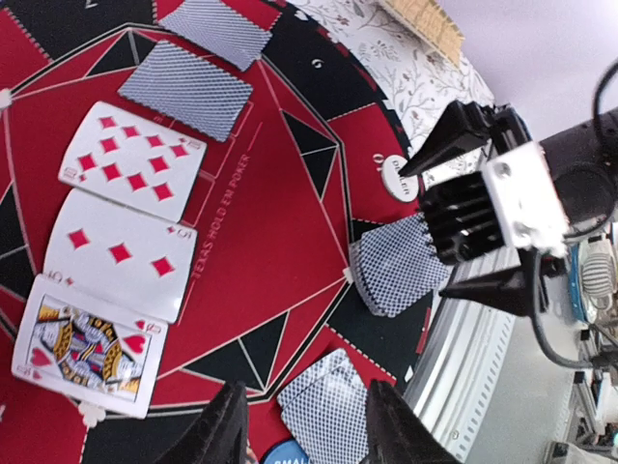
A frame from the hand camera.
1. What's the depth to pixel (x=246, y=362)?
approx. 0.196 meters
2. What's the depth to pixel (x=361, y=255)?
approx. 0.235 meters
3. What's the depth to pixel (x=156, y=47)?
approx. 0.205 meters
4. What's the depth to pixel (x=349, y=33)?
approx. 0.332 meters
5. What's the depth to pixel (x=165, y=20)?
approx. 0.215 meters
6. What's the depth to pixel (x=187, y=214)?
approx. 0.199 meters
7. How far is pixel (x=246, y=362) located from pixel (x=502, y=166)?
approx. 0.180 meters
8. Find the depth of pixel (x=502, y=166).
approx. 0.116 meters
